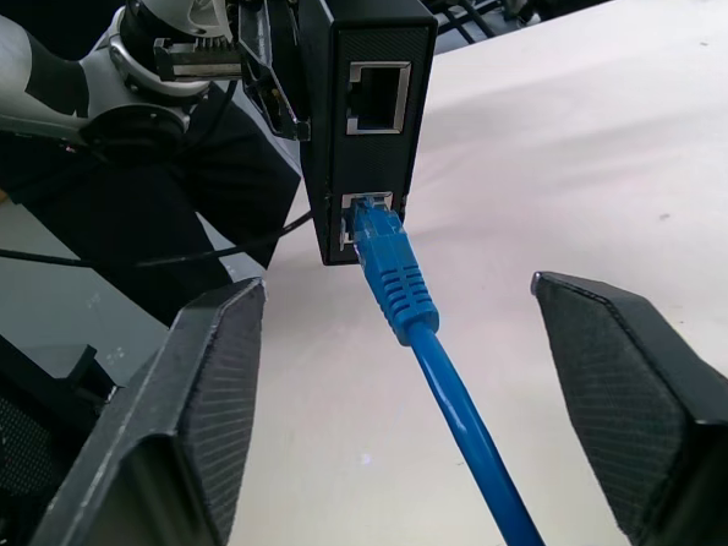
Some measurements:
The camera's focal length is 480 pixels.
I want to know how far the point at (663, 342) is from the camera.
about 6.8 cm

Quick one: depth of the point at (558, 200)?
about 30.9 cm

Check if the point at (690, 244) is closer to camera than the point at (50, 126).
yes

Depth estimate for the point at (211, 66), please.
about 18.2 cm

